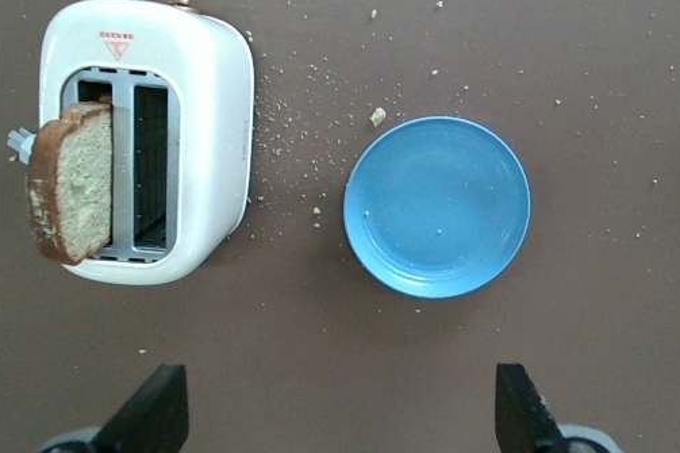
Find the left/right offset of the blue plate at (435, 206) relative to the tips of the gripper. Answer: 7.5 cm right.
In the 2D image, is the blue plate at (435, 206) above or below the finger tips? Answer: Above.
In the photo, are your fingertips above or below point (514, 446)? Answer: Above.
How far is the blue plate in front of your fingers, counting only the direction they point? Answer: Approx. 40.8 cm.
